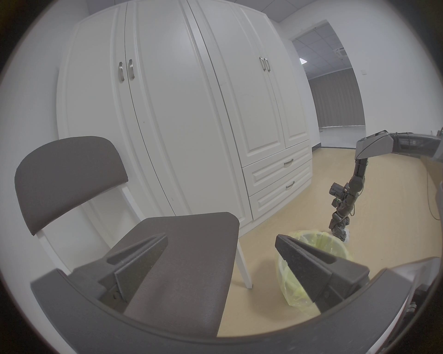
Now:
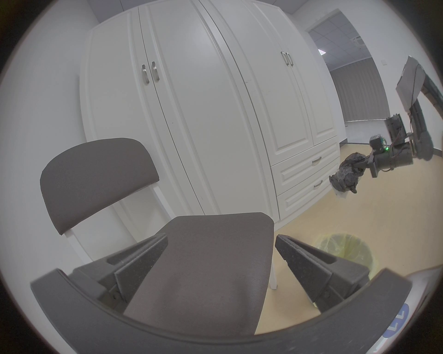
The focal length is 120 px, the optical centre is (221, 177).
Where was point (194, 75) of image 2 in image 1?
[169, 74]
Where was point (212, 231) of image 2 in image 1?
[178, 231]
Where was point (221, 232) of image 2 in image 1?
[186, 232]
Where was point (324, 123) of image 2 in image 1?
[296, 128]
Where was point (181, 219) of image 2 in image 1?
[152, 220]
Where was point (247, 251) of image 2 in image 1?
[209, 250]
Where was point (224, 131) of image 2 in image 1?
[195, 132]
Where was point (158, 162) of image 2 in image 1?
[128, 162]
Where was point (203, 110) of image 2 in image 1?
[175, 110]
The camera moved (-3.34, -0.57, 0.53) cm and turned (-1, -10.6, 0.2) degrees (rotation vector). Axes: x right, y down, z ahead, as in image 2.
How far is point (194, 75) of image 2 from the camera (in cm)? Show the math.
Match in image 1: (169, 74)
Lens distortion: too large to triangulate
Depth ≈ 42.0 cm
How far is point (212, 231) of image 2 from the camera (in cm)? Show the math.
Match in image 1: (178, 231)
Lens distortion: too large to triangulate
Depth ≈ 29.0 cm
